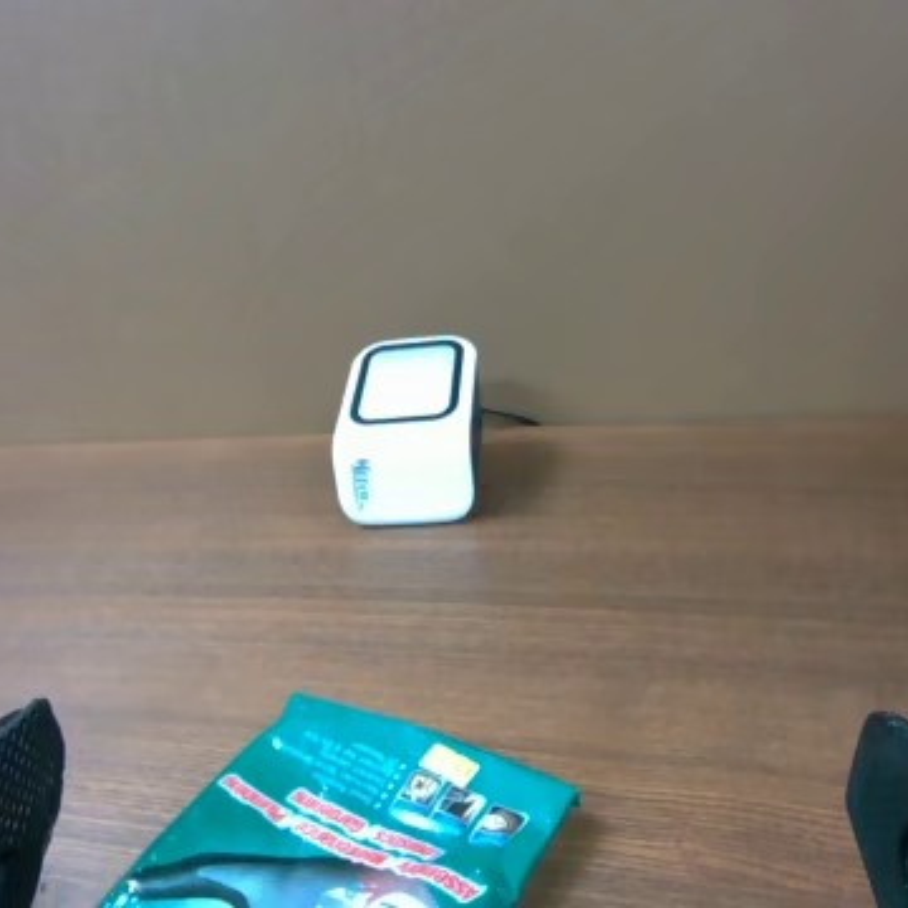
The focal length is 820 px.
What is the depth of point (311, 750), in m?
0.333
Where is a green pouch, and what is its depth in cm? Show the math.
Location: (359, 815)
Opposite edges: (195, 800), (576, 800)
Apparent span = 576 − 195 = 381 px
Actual span ≈ 14.4 cm
Depth = focal length × actual span ÷ apparent span = 820 × 14.4 ÷ 381 = 31.0 cm
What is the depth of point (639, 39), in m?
0.511
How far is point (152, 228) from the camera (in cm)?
64.3
